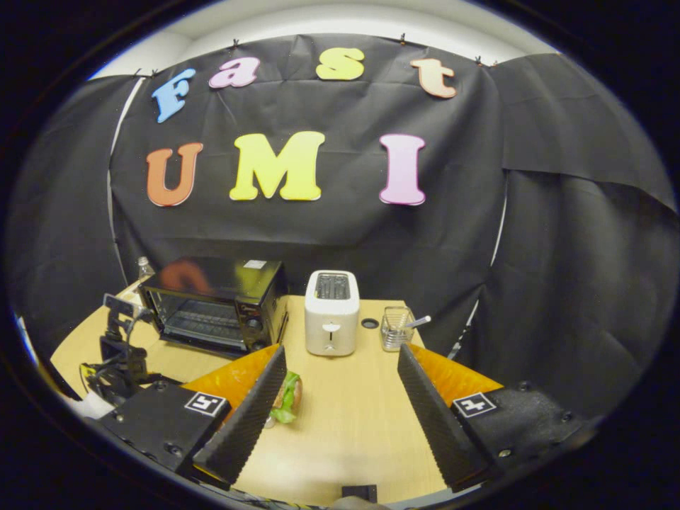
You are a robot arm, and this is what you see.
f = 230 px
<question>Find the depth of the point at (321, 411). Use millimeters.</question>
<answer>338 millimeters</answer>
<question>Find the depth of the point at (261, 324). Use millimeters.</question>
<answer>414 millimeters</answer>
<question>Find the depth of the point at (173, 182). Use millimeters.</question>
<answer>741 millimeters</answer>
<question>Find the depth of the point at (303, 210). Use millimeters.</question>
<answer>797 millimeters</answer>
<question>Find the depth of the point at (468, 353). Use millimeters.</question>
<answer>874 millimeters</answer>
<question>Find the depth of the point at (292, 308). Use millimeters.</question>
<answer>685 millimeters</answer>
